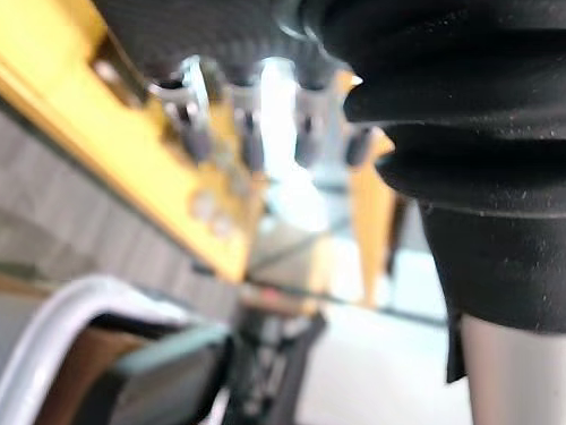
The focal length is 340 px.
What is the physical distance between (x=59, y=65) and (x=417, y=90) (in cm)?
59.9

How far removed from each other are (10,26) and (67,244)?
0.473 m

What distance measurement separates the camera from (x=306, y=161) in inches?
6.52

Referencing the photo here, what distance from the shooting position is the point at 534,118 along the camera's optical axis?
5.0cm

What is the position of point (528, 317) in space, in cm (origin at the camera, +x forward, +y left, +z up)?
(6.4, -4.5, -1.9)

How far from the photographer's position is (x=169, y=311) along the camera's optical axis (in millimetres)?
394

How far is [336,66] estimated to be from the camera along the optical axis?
0.110 metres

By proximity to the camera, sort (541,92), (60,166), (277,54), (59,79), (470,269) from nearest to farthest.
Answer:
(541,92) < (470,269) < (277,54) < (59,79) < (60,166)

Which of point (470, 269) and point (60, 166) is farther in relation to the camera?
point (60, 166)

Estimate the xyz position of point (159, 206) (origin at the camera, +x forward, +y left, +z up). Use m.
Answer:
(0.742, 0.272, 0.013)

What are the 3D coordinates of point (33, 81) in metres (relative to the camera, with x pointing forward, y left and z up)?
(0.472, 0.348, 0.183)

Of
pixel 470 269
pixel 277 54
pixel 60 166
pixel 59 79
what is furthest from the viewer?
pixel 60 166

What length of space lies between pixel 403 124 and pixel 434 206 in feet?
0.057

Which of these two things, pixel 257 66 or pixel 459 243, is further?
pixel 257 66

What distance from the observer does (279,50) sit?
96 millimetres

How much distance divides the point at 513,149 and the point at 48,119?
613 millimetres

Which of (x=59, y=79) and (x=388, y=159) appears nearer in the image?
(x=388, y=159)

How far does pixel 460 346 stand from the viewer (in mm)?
77

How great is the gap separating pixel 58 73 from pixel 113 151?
148mm

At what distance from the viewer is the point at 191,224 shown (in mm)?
854

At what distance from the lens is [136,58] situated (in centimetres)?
9.9

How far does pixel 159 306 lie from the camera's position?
375 mm
